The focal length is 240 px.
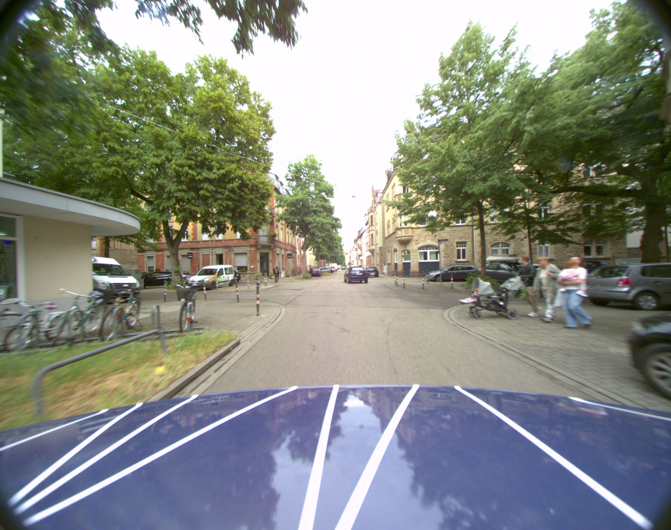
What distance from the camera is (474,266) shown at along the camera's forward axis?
24.0 meters

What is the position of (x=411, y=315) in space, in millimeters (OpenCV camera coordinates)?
(2502, 1572, 7832)

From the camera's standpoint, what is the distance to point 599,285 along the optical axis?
25.2 ft

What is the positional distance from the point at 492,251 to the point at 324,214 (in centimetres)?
1811

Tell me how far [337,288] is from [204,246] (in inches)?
855

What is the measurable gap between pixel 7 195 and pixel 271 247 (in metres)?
24.2

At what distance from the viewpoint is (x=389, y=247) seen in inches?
1256

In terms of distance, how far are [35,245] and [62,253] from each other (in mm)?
668

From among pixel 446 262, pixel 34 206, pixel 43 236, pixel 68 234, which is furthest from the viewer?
pixel 446 262

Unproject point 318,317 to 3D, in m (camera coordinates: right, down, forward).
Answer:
(-0.56, 1.57, 7.38)

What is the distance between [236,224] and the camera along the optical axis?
16238 mm

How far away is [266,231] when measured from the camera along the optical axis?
28.7m

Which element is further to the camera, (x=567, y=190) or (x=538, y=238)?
(x=538, y=238)

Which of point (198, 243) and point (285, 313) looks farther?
point (198, 243)

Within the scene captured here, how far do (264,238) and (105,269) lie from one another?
17.8 m

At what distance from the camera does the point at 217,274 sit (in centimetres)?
1695

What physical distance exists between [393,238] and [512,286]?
23.1m

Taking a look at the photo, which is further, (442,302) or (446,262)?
(446,262)

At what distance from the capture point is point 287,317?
24.7 ft

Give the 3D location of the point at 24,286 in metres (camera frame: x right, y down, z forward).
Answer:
(-8.46, 0.50, 6.38)

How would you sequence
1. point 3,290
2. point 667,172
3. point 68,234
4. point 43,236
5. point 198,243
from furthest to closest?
point 198,243
point 667,172
point 68,234
point 43,236
point 3,290

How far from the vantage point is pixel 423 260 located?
25.6 metres

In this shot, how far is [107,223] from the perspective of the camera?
7249 millimetres
